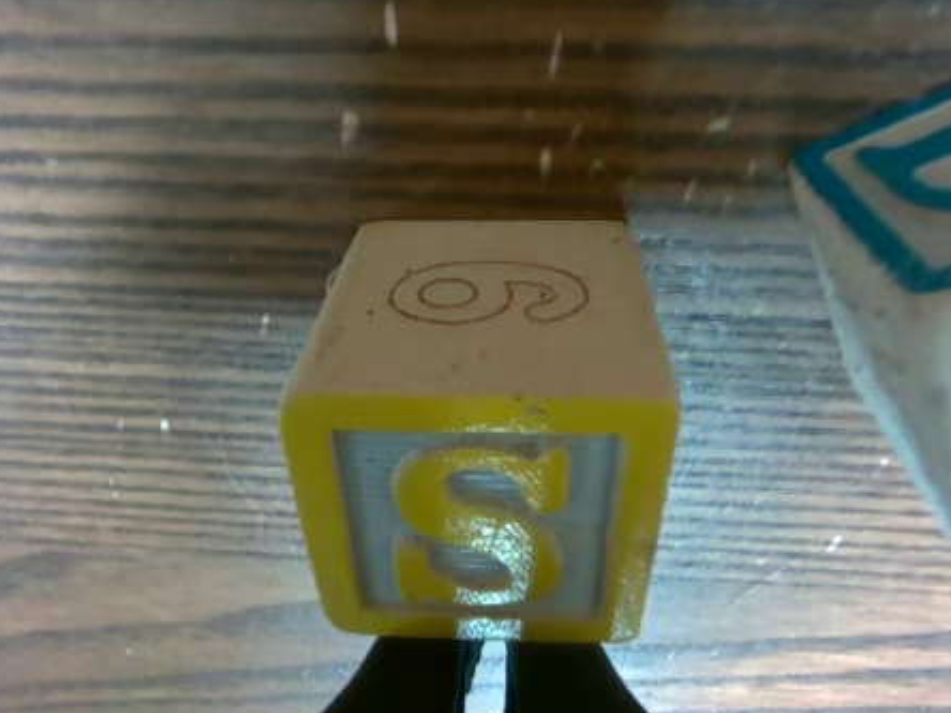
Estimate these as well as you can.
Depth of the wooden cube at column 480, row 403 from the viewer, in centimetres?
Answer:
About 5.5 centimetres.
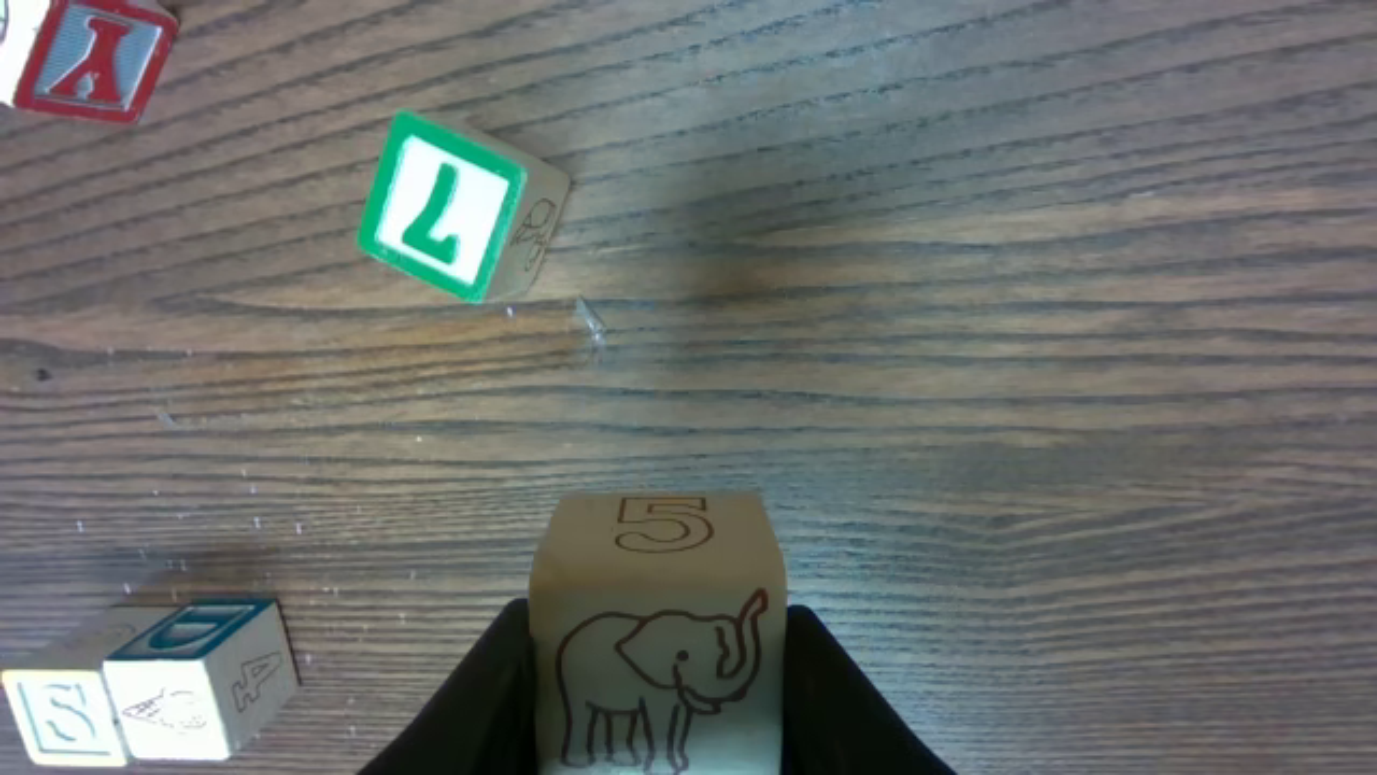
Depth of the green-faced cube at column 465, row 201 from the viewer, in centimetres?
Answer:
About 13.8 centimetres.
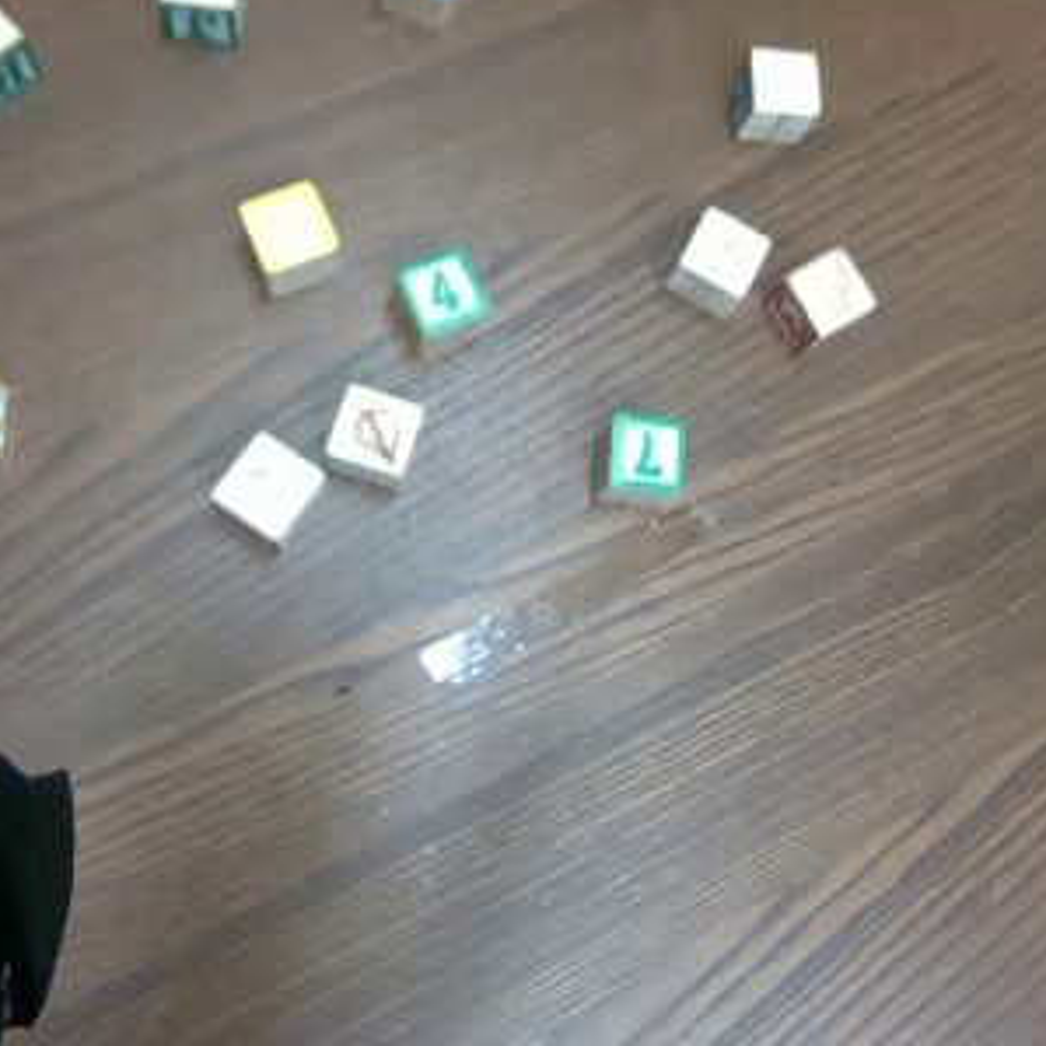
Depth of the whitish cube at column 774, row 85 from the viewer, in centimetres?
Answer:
About 50.2 centimetres.
